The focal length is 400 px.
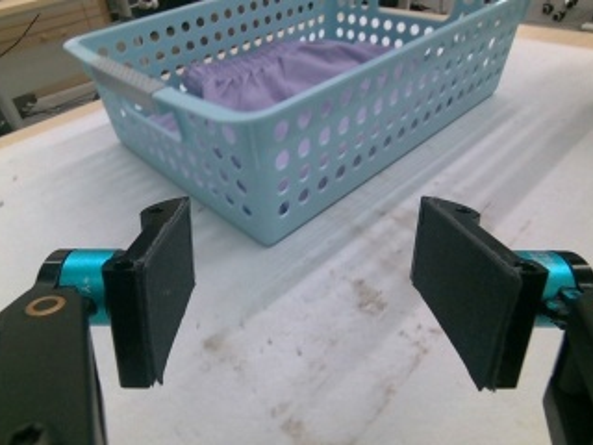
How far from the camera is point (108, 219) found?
25.3cm

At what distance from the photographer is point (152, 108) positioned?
204 mm

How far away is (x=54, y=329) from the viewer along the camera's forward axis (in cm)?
6.0

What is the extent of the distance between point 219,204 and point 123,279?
0.166m

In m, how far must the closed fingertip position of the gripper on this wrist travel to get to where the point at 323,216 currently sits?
0.133

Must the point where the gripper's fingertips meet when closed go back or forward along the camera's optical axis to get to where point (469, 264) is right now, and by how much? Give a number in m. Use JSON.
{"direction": "back", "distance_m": 0.026}

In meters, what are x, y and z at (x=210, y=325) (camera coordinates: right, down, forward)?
(-0.041, 0.049, 0.189)

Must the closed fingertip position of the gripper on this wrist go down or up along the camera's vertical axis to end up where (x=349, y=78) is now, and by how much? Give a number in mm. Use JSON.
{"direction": "up", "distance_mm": 78}

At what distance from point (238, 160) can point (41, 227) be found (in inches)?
5.93

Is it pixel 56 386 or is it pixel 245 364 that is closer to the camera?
pixel 56 386

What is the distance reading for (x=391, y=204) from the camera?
0.252 m

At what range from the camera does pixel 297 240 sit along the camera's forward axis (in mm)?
231

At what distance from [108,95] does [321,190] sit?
0.561 ft

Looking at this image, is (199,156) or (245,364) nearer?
(245,364)

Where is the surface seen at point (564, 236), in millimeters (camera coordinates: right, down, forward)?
(144, 7, 226)

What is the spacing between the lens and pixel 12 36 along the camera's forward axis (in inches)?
61.12

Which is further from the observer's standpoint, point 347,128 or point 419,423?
point 347,128

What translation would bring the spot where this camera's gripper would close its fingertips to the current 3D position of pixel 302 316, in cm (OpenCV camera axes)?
(0.1, 3.7, 7.7)

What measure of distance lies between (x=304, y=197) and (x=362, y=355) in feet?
0.299

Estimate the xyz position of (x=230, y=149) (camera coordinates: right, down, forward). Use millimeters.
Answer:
(-32, -35, 190)

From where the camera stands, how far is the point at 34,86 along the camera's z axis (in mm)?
1503

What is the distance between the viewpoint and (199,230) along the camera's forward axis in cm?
24.1

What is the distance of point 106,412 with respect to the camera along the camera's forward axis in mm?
158

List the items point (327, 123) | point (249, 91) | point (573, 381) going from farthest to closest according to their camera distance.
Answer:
point (249, 91) → point (327, 123) → point (573, 381)

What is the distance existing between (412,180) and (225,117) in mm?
147

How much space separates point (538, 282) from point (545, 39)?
50.2 centimetres

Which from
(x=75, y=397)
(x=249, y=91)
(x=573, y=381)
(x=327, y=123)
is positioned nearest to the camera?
(x=75, y=397)
